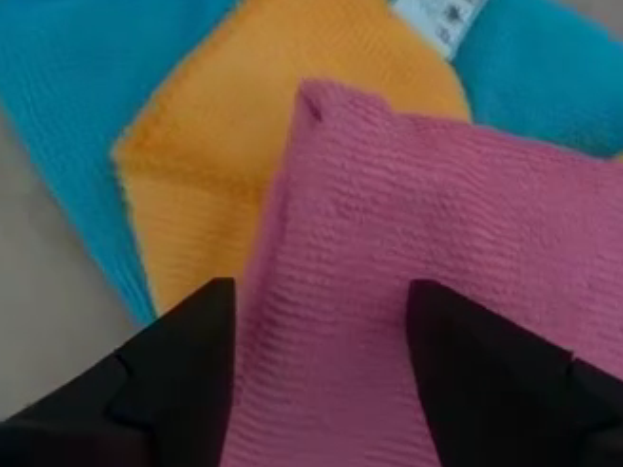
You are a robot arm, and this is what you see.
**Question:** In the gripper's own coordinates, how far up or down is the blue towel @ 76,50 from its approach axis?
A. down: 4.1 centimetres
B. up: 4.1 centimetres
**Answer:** B

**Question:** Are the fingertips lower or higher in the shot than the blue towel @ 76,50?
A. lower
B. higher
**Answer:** A

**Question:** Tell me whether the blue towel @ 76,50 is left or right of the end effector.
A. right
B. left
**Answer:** B

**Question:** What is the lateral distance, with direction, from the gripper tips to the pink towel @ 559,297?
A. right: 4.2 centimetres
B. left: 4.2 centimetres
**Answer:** A

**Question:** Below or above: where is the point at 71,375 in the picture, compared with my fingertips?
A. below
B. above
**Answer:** A

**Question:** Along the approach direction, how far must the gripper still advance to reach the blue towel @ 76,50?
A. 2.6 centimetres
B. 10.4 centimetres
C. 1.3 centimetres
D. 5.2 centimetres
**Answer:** D

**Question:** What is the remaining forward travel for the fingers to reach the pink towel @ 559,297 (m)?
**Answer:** 0.006 metres

